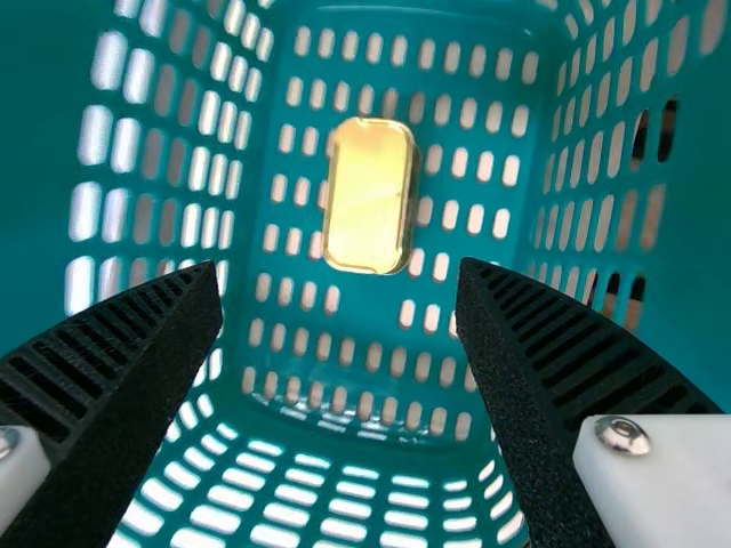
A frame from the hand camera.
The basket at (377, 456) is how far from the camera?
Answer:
Estimated at 31.5 cm.
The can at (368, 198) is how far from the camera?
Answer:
Estimated at 27.7 cm.
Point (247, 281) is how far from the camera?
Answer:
Estimated at 34.1 cm.
